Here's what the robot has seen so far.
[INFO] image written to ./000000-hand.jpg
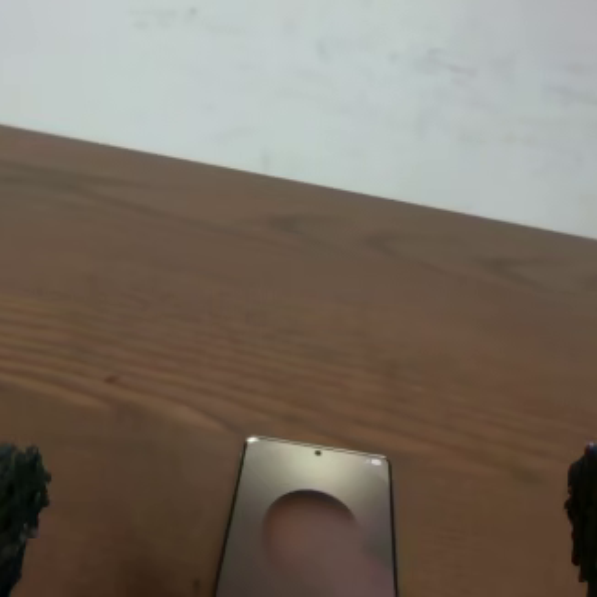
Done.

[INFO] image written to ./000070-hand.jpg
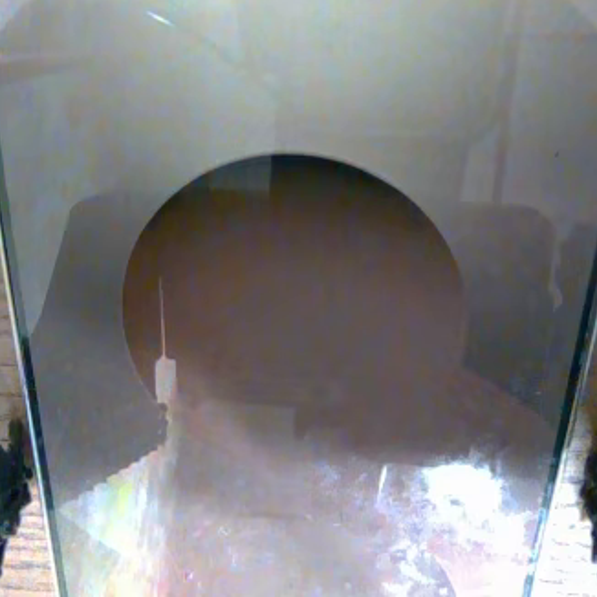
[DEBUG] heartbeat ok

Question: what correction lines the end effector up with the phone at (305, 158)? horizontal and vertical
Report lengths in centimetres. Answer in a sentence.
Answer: The end effector points straight at the phone at (305, 158) after shifting 0.0 cm right and 5.2 cm up.

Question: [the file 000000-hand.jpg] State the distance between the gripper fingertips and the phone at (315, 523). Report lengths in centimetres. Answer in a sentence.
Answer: Measured at the fingertips, my distance to the phone at (315, 523) is 20.0 cm.

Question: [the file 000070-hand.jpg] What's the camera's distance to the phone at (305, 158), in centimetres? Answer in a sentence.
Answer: The z-distance from the camera to the phone at (305, 158) is 7.3 cm.

